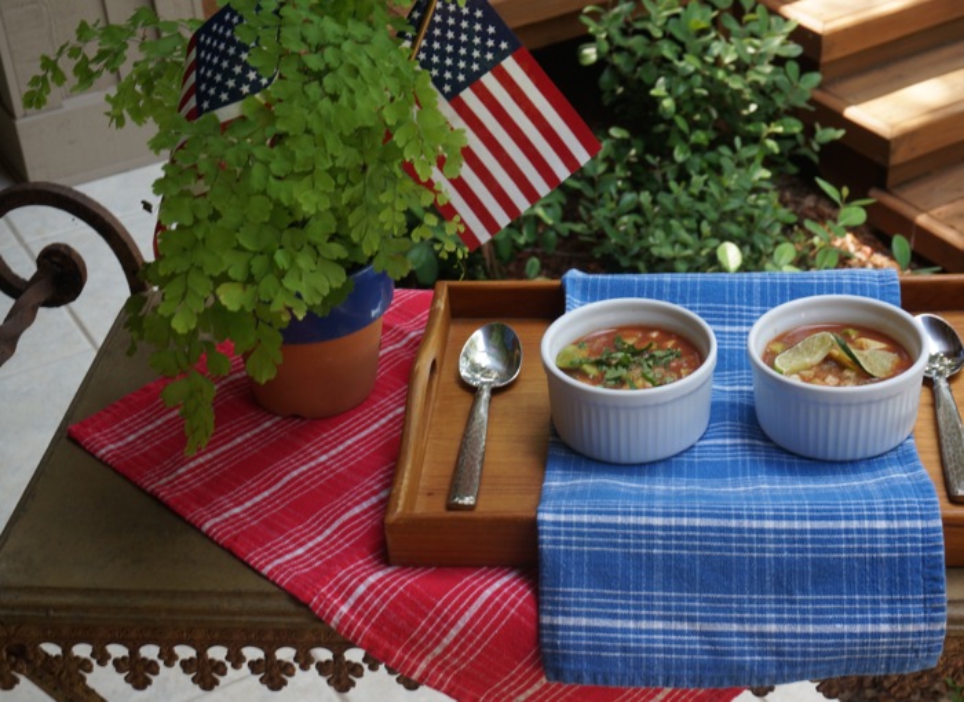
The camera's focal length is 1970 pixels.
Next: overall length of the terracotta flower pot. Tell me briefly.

The true length of the terracotta flower pot, not its pixel size, is 0.4 feet.

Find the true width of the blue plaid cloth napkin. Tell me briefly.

The breadth of the blue plaid cloth napkin is about 0.8 feet.

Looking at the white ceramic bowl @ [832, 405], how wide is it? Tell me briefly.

The breadth of the white ceramic bowl @ [832, 405] is about 0.3 feet.

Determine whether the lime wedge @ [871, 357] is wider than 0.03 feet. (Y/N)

Y

